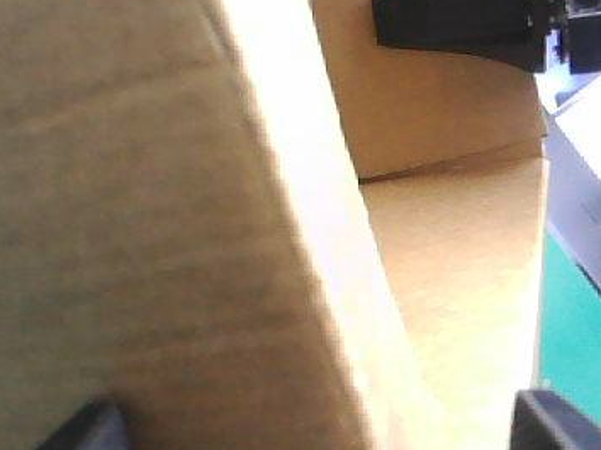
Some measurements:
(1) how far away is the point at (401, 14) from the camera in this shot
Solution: In this image, the depth of the point at (401, 14) is roughly 363 millimeters.
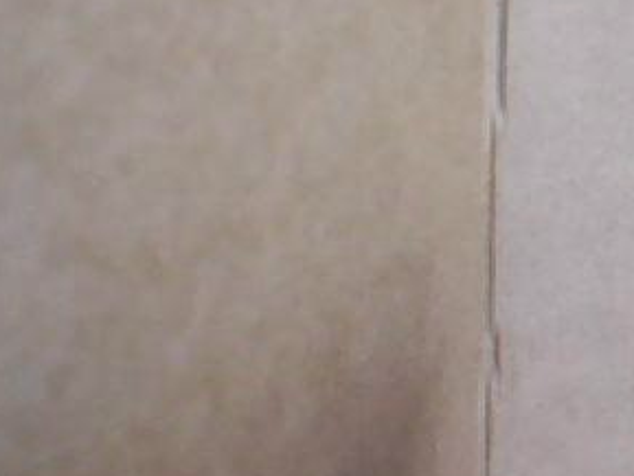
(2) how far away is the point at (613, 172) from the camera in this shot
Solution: In this image, the depth of the point at (613, 172) is roughly 159 millimeters.
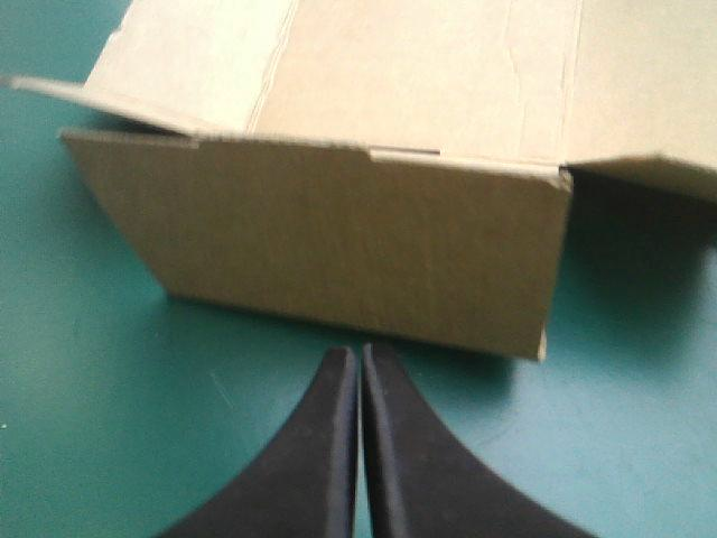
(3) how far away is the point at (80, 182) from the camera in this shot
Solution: In this image, the depth of the point at (80, 182) is roughly 287 millimeters.
